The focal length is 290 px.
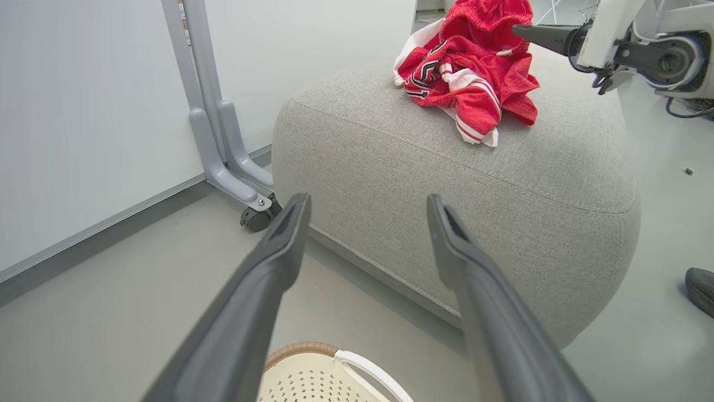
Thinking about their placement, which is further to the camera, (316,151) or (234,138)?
(234,138)

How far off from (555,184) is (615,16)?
0.548ft

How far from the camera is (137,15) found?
1.538ft

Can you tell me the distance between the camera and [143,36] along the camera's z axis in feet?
1.610

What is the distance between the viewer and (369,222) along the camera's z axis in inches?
17.32

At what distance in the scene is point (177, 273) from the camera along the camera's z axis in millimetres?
576

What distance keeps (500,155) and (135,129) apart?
25.07 inches

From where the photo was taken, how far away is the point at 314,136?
0.446m

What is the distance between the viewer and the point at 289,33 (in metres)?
0.740

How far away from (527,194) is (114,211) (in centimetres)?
72.4

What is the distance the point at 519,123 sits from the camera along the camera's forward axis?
0.378 metres

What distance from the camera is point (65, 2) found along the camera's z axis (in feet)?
1.268

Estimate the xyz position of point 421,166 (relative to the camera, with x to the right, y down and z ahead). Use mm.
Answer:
(83, -44, 367)

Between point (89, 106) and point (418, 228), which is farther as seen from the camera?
point (89, 106)

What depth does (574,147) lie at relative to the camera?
349 mm

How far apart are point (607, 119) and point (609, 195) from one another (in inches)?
8.29

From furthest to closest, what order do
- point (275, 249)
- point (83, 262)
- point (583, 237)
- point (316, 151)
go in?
point (83, 262), point (316, 151), point (583, 237), point (275, 249)

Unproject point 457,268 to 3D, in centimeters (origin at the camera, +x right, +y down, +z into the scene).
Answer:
(2.7, 1.8, 7.7)

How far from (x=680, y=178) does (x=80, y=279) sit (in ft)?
5.995

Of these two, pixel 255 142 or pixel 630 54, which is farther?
pixel 255 142

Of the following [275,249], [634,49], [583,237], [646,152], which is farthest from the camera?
[646,152]

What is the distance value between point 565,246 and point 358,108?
1.033 feet

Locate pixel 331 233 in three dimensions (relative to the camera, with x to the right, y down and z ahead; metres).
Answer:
(-0.044, 0.057, 0.515)
